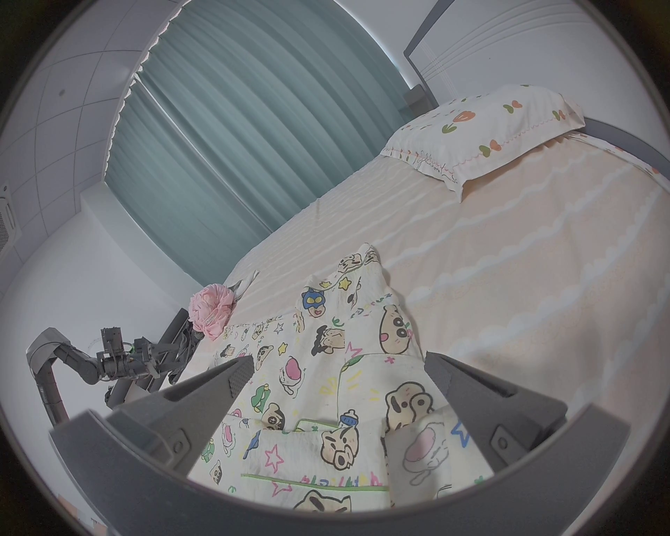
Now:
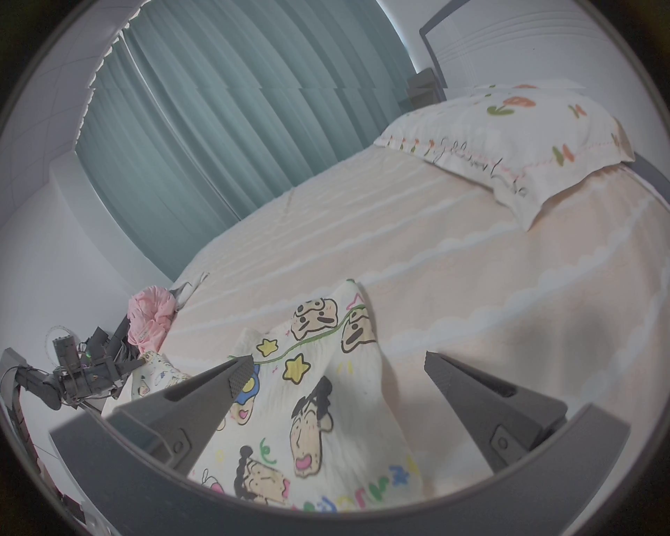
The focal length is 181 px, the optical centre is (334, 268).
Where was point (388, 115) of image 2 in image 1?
[392, 125]
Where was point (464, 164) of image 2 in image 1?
[431, 169]
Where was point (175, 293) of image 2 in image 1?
[232, 289]
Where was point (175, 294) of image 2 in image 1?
[232, 289]
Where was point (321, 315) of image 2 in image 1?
[352, 262]
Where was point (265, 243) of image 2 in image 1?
[306, 241]
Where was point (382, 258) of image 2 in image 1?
[382, 232]
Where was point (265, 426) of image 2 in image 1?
[326, 313]
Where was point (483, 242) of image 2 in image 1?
[434, 213]
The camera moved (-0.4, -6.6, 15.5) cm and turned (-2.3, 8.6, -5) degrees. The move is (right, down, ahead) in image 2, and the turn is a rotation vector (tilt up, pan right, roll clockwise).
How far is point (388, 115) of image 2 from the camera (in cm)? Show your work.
Match in image 1: (392, 125)
Lens distortion: too large to triangulate
Depth by eye ≈ 96.6 cm
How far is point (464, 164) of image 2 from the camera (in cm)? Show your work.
Match in image 1: (431, 169)
Lens distortion: too large to triangulate
Depth by eye ≈ 19.4 cm
